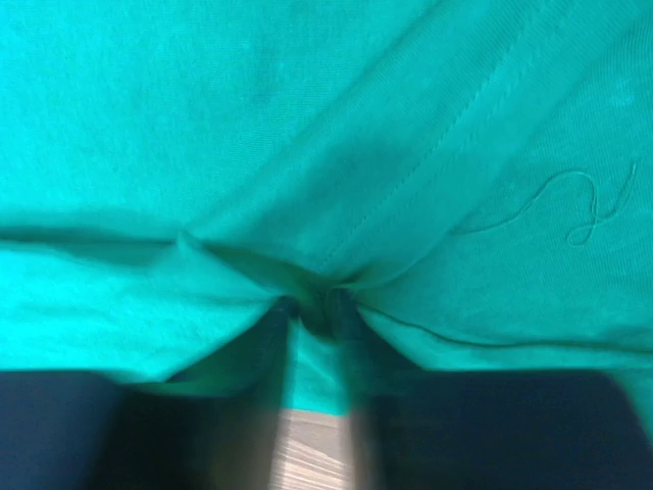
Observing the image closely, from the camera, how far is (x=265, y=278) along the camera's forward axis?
157mm

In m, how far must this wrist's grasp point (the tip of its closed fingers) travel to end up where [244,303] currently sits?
0.04

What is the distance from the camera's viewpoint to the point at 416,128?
11.7cm

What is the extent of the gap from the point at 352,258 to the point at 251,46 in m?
0.08

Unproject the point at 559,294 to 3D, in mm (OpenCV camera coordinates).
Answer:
(76, 15, 131)

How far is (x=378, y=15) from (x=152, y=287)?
140mm

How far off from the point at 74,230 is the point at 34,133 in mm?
42

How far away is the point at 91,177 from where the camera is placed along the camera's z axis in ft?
0.53

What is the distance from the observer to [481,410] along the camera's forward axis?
3.1cm

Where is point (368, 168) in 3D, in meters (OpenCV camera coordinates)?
(0.013, -0.025, 0.127)

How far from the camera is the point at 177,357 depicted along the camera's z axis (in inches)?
7.93

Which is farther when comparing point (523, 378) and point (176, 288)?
point (176, 288)

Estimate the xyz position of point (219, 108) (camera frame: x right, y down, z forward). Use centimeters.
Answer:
(-3.6, -4.6, 13.3)

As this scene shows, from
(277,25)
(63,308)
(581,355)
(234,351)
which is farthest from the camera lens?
(63,308)

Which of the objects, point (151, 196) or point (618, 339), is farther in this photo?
point (151, 196)

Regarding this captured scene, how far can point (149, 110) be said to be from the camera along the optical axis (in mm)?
140

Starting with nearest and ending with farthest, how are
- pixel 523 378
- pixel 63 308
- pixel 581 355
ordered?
pixel 523 378 → pixel 581 355 → pixel 63 308

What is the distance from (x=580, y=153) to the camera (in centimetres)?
10.9

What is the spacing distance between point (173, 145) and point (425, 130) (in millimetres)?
88

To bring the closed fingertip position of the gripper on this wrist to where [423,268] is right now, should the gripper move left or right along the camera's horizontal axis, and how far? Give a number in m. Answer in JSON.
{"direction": "right", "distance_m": 0.038}

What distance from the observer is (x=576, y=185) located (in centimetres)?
11.4

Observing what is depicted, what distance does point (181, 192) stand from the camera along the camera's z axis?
0.15 metres

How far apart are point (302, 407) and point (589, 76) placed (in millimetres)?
167

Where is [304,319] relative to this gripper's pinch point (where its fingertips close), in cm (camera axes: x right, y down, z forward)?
(-0.4, 0.9, 1.3)

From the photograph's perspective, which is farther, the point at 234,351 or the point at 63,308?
the point at 63,308

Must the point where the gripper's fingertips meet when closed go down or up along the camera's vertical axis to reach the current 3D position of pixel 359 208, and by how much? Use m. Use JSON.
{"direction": "up", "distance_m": 0.032}

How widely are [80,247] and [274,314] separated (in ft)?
0.38
